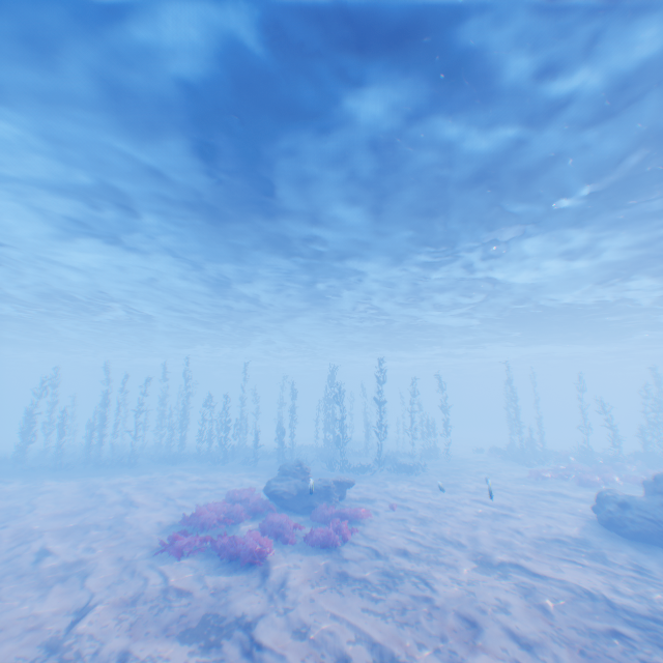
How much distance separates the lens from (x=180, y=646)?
624cm

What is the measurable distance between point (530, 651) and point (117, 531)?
12818mm

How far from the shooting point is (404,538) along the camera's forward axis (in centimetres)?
1148

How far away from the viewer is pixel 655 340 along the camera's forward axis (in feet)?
136

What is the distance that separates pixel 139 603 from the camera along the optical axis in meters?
7.61

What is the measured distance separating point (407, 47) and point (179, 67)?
222 inches

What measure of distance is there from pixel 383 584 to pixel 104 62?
14868 millimetres

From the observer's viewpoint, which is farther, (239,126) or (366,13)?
(239,126)

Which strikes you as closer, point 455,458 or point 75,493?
point 75,493

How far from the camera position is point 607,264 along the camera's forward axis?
19.6 metres

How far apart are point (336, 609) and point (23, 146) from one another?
53.7 feet

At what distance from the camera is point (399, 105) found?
933 cm

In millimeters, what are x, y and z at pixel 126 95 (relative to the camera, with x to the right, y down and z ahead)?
(-5613, -6465, 9094)

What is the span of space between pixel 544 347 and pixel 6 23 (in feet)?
180

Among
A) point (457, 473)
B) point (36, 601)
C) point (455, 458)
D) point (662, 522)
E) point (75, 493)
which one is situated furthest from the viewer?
point (455, 458)

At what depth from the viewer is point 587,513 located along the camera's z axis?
46.9 ft

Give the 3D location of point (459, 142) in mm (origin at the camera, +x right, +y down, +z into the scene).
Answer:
(4104, -6064, 10633)

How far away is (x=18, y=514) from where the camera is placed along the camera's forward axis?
1377 centimetres

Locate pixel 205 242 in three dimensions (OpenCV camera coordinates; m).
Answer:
(-6.56, -4.61, 17.27)

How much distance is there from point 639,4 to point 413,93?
15.5 ft

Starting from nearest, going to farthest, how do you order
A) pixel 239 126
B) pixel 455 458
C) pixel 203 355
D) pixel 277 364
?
1. pixel 239 126
2. pixel 455 458
3. pixel 203 355
4. pixel 277 364

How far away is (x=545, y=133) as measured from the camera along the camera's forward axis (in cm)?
1025

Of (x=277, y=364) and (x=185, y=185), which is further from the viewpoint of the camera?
(x=277, y=364)
